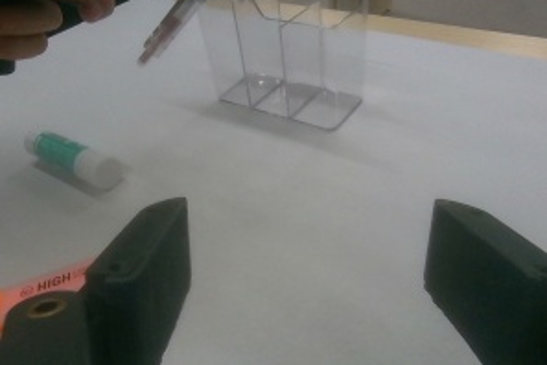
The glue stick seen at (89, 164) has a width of 2 cm.
